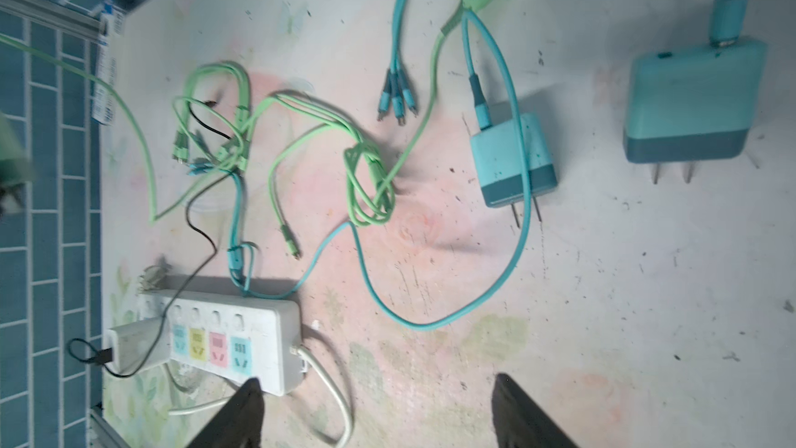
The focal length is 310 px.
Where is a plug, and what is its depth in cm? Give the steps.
Location: (500, 169)
Edge pixels: (502, 122), (523, 198)
Span in the image = √((523 − 502)² + (198 − 122)²) = 79 px
Actual span ≈ 4.5 cm
Distance from the camera = focal length × actual span / span in the image = 310 × 4.5 / 79 = 17.7 cm
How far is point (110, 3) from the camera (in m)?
0.520
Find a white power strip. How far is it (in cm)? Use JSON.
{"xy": [232, 335], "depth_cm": 32.8}
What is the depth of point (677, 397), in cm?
16.7
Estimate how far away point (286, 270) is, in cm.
32.7
